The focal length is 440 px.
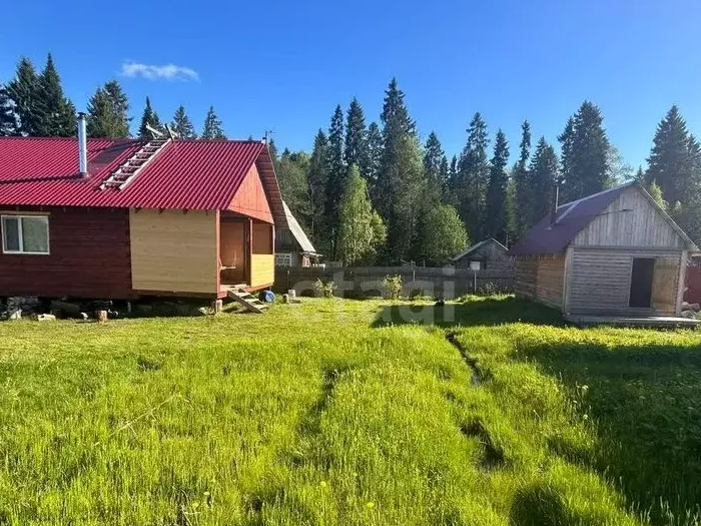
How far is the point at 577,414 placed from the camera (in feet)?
17.8

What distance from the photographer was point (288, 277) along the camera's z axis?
2548 centimetres

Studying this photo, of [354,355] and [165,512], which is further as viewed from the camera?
[354,355]

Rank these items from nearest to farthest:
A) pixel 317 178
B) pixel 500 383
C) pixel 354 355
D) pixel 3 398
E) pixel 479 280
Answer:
pixel 3 398 < pixel 500 383 < pixel 354 355 < pixel 479 280 < pixel 317 178

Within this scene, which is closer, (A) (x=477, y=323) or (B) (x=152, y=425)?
(B) (x=152, y=425)

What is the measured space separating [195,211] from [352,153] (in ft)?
160

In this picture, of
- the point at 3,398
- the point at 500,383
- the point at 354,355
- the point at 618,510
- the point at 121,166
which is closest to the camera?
the point at 618,510

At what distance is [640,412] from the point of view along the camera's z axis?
536cm

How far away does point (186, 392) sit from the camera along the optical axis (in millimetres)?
6168

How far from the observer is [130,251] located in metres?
14.4

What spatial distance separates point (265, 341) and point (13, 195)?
35.1 feet

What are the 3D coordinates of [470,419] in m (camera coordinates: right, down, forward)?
(1.54, 2.01, 5.40)

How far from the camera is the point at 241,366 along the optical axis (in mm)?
7620

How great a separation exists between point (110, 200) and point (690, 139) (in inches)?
2633

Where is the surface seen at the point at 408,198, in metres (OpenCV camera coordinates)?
(6.57, -6.98, 49.87)

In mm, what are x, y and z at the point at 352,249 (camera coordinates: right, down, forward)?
(246, -1104, 43236)

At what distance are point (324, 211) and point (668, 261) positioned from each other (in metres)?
41.9

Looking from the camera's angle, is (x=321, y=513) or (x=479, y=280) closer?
(x=321, y=513)

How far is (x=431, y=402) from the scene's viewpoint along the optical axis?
5.81 metres

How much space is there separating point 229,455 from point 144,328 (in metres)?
8.49

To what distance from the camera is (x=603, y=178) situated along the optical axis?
5167cm

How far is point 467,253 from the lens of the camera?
4377 cm

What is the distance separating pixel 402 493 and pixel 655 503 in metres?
2.09
